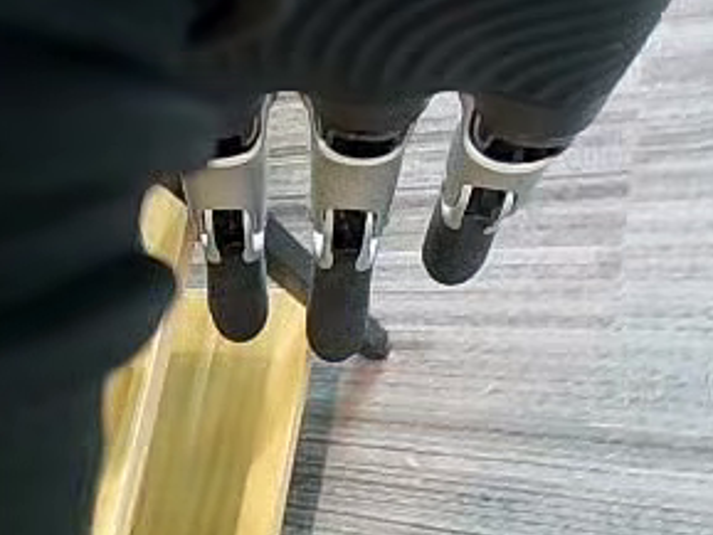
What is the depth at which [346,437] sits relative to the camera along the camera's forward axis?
0.632 metres

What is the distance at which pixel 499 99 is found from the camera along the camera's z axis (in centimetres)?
9.5

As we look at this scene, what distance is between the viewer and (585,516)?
1.762 feet

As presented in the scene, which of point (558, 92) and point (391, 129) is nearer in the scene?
point (558, 92)

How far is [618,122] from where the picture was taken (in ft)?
2.120

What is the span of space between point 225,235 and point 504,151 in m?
0.051

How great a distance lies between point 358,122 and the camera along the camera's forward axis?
0.359 ft

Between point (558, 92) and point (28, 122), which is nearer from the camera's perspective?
point (28, 122)

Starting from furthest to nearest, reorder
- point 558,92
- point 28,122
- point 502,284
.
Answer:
1. point 502,284
2. point 558,92
3. point 28,122

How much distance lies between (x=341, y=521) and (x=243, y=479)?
0.368 ft

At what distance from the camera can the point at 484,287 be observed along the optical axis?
0.637m

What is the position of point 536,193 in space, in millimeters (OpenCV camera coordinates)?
(149, -59, 649)

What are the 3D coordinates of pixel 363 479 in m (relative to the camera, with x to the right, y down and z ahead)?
(0.007, 0.179, 0.611)

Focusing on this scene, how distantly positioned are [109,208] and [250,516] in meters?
0.514

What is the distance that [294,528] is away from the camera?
2.022 feet

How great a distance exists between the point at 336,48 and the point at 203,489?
51.6 cm

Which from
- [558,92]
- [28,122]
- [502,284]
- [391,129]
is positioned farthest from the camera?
[502,284]

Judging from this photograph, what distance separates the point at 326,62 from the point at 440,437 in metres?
0.554

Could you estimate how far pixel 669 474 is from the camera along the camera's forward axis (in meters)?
0.529

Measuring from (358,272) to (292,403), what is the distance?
41.1 cm

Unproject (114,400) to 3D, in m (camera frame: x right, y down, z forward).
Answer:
(-0.131, 0.072, 0.387)

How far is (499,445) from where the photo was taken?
1.905 feet

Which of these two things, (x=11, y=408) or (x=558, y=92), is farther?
(x=558, y=92)
